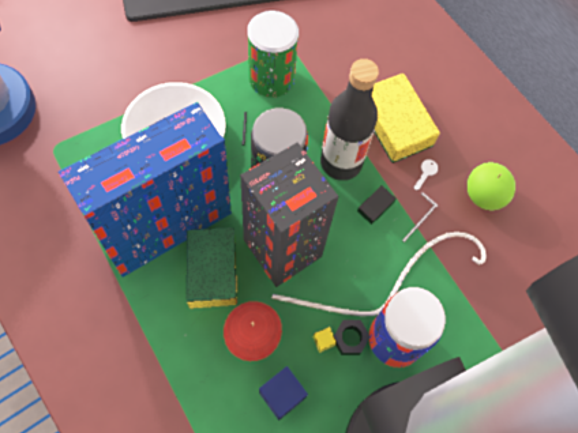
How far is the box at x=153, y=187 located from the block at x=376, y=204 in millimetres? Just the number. 320
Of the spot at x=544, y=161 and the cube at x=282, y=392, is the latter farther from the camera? no
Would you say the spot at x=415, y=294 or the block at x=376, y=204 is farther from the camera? block at x=376, y=204
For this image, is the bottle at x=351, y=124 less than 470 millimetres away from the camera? no
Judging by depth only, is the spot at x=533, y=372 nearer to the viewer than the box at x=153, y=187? yes
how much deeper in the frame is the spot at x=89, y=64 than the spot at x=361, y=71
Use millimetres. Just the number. 256
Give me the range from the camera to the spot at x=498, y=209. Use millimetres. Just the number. 895
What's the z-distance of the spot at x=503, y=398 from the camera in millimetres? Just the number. 419
